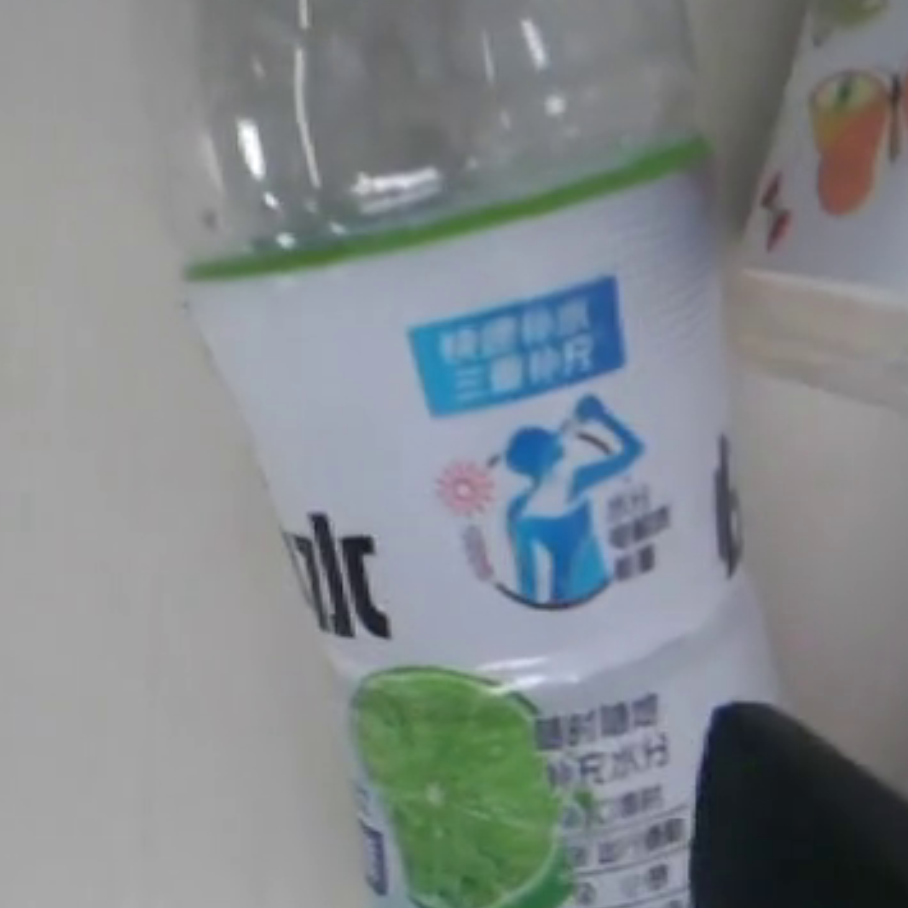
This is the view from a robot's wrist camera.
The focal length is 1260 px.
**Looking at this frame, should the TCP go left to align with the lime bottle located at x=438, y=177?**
No

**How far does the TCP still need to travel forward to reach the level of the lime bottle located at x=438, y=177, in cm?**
Approximately 10.5 cm

